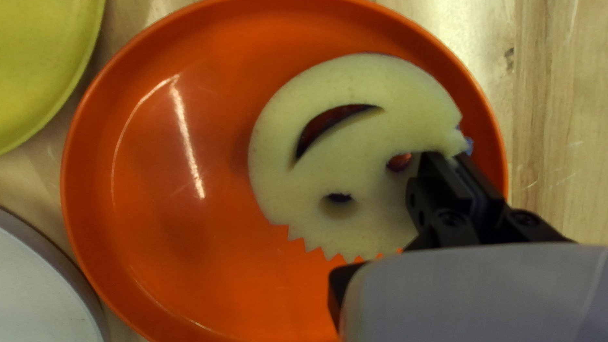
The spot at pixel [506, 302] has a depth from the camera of 6.5 centimeters.
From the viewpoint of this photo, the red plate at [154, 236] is 21.9 centimeters away.
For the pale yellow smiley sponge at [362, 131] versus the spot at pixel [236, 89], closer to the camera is the pale yellow smiley sponge at [362, 131].
